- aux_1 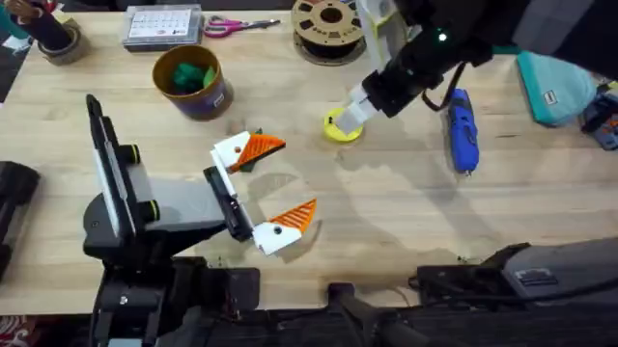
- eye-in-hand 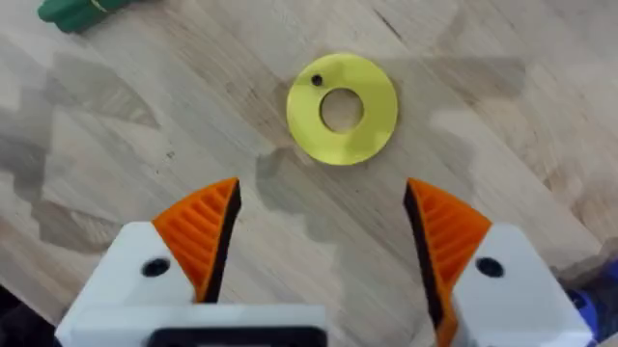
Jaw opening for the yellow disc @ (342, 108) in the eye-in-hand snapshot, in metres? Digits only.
0.088
